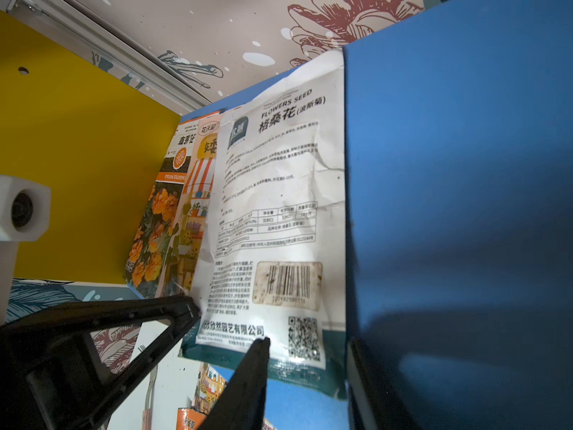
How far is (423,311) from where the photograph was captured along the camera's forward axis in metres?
0.083

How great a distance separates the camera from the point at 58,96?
242 mm

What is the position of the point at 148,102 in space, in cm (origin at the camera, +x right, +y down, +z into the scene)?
(-15.8, -12.0, 29.0)

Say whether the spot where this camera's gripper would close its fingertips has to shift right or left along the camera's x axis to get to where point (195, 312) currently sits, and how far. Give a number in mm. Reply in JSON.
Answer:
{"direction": "left", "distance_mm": 64}

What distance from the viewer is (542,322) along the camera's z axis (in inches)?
2.48

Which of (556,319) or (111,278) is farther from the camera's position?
(111,278)

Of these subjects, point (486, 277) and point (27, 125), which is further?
point (27, 125)

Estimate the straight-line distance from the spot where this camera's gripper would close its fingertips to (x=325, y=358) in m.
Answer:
0.010

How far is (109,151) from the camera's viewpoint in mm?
271

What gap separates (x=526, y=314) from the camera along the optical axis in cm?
6.5

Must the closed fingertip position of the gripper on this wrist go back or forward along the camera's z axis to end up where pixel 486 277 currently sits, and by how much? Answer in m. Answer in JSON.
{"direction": "back", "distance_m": 0.022}

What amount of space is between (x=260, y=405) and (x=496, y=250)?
0.094 m

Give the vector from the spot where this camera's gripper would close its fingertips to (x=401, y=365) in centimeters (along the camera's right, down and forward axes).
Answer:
(3.3, 0.1, -1.2)

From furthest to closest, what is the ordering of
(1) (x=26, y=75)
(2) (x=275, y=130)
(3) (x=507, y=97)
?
1. (1) (x=26, y=75)
2. (2) (x=275, y=130)
3. (3) (x=507, y=97)

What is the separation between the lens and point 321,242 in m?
0.114

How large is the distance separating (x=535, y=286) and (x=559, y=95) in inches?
2.33

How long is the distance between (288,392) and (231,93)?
58.7 centimetres

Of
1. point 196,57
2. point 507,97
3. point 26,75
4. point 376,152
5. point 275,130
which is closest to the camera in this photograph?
point 507,97

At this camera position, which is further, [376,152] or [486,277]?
[376,152]

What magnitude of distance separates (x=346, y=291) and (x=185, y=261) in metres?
0.143

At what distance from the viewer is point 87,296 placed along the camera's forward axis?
56.8 centimetres

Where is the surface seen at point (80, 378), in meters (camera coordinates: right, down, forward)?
(-0.107, 0.080, 0.136)

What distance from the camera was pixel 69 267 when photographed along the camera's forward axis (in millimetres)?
258

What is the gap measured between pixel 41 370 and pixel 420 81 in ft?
0.717

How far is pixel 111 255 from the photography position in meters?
0.281

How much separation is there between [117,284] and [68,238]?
6.5cm

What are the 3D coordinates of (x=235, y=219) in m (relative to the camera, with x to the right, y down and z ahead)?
(-0.032, 0.003, 0.159)
